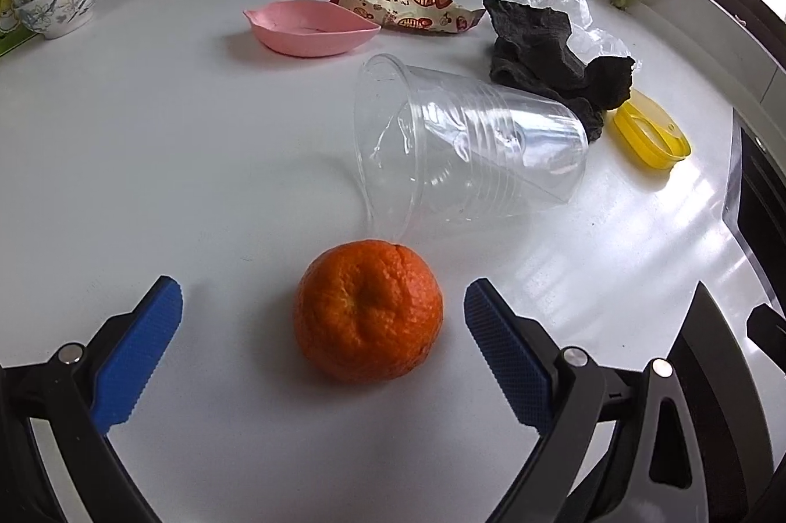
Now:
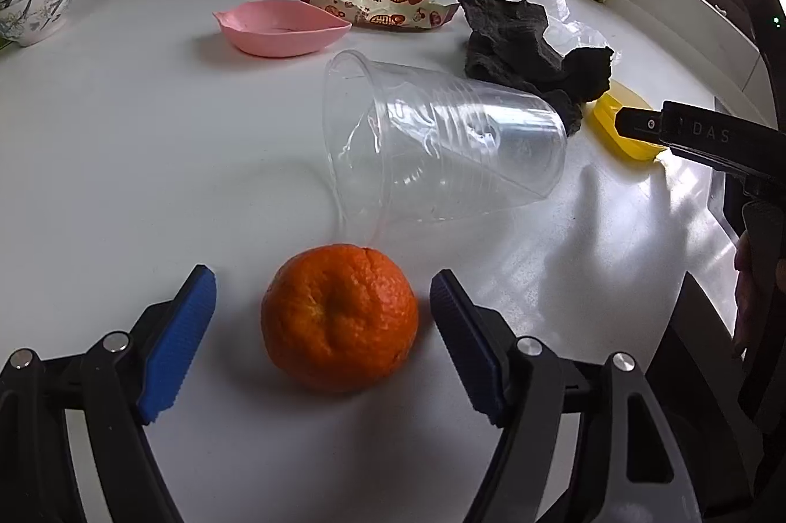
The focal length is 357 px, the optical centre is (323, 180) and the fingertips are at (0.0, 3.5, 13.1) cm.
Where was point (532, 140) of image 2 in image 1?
[555, 147]
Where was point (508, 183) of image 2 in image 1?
[532, 188]
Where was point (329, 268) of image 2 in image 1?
[362, 262]
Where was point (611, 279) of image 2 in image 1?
[626, 285]
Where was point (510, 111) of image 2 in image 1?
[535, 117]
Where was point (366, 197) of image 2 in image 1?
[394, 196]
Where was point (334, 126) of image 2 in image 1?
[364, 126]
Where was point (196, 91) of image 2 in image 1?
[227, 88]
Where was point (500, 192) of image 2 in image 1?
[523, 195]
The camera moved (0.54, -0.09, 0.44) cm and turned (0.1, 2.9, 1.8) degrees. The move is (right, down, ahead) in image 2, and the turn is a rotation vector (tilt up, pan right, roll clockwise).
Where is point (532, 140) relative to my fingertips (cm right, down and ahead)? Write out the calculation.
Match in image 1: (555, 147)
Lens distortion: too large to triangulate
Depth ≈ 11.7 cm
Right of the camera ≈ 7.8 cm
Down from the camera ≈ -1.5 cm
From the fingertips = (right, down, depth) - fingertips = (7.8, -1.5, 11.7) - (0.0, 3.5, 13.1) = (7.8, -5.0, -1.4) cm
Is that point where the fingertips would close? no
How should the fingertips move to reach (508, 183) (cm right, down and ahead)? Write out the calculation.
Match in image 1: (532, 188)
Lens distortion: too large to triangulate
Depth ≈ 11.6 cm
Right of the camera ≈ 6.6 cm
Down from the camera ≈ 0.1 cm
From the fingertips = (right, down, depth) - fingertips = (6.6, 0.1, 11.6) - (0.0, 3.5, 13.1) = (6.6, -3.4, -1.5) cm
Is that point where the fingertips would close? no
